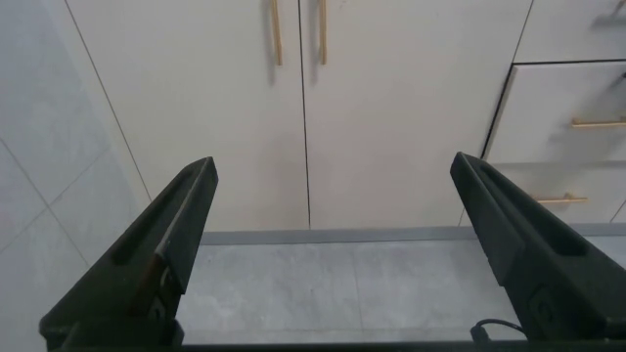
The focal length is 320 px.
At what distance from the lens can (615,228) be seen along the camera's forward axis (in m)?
0.971

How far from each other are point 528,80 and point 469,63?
14.1cm

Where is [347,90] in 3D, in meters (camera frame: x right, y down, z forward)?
(0.073, -0.184, 0.661)

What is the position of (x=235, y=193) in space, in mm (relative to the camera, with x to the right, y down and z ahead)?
(-199, 36, 823)

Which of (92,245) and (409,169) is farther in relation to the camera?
(409,169)

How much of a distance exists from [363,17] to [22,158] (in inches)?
23.74

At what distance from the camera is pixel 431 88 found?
66.2 cm

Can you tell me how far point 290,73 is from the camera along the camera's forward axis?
0.637m

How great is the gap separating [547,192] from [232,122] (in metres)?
0.840

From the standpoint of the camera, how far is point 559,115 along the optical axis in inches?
27.98

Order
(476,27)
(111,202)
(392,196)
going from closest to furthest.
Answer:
(476,27)
(111,202)
(392,196)

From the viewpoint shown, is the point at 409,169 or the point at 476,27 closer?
the point at 476,27

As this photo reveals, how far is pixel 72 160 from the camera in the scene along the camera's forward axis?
23.08 inches

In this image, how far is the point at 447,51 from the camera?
24.20 inches

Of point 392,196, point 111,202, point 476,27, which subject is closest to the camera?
point 476,27

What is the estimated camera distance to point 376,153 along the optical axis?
75.9cm

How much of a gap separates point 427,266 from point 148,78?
860mm

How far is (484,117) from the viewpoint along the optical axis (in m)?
0.707

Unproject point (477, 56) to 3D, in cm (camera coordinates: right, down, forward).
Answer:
(32.5, -24.2, 62.2)

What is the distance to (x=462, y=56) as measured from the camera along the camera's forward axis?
622 mm

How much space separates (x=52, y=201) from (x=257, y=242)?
1.837ft

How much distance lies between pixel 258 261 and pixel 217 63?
22.94 inches
